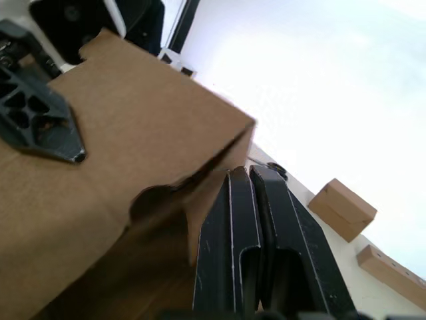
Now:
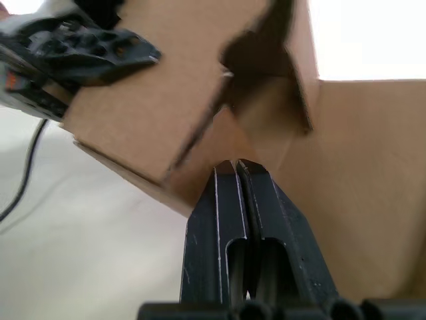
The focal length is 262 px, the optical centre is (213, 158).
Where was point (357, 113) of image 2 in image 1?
hidden
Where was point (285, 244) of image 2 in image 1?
on the gripper
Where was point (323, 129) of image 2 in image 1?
hidden
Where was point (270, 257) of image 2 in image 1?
on the gripper
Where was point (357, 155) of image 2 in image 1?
hidden
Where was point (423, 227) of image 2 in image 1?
out of view
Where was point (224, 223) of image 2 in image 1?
on the gripper
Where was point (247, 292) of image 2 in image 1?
on the gripper
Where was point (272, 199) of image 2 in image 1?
on the gripper
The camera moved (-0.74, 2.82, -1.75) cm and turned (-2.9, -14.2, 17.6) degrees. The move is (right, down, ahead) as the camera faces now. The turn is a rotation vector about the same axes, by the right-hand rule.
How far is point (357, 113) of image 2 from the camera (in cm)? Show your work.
Match in image 1: hidden, so can't triangulate
Estimated depth ≈ 11.8 cm
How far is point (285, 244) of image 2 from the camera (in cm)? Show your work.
Match in image 1: it moves with the camera, so can't triangulate
Estimated depth ≈ 5.9 cm
